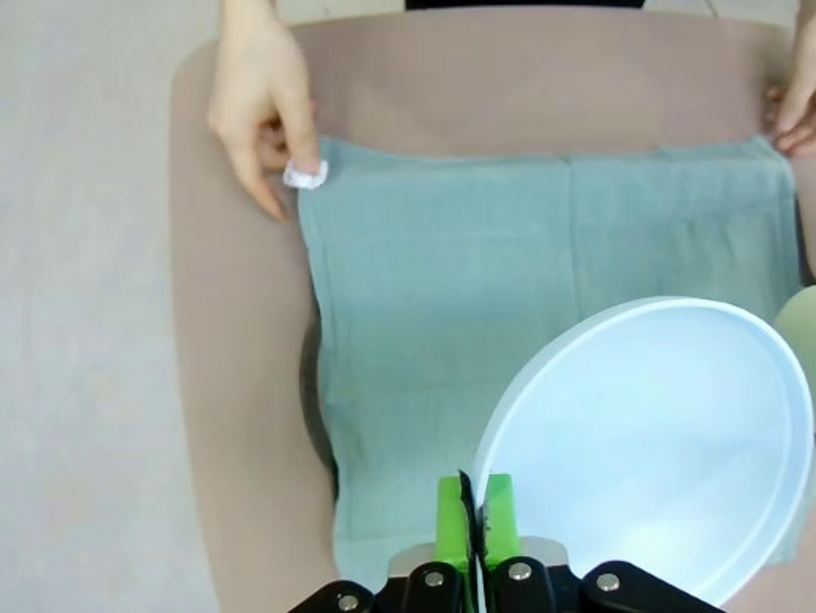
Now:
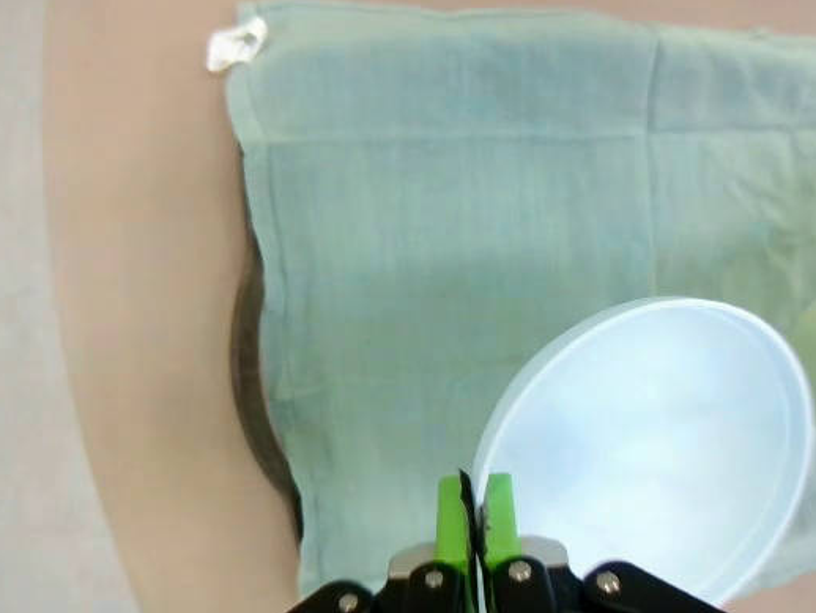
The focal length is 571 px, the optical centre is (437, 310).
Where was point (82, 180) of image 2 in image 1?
[205, 260]
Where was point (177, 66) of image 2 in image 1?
[267, 192]
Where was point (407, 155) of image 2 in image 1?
[411, 250]
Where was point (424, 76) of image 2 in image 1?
[421, 201]
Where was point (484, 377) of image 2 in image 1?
[462, 392]
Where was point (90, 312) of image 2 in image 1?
[206, 344]
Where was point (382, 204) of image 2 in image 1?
[396, 281]
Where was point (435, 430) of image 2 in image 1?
[430, 428]
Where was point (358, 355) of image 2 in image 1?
[380, 376]
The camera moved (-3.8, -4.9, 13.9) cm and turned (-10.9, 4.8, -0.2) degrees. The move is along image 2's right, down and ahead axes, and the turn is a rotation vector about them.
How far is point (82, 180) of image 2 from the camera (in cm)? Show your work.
In image 1: (205, 260)
Lens distortion: too large to triangulate
Depth ≈ 22.2 cm
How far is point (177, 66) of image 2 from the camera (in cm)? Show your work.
In image 1: (267, 192)
Lens distortion: too large to triangulate
Depth ≈ 22.6 cm
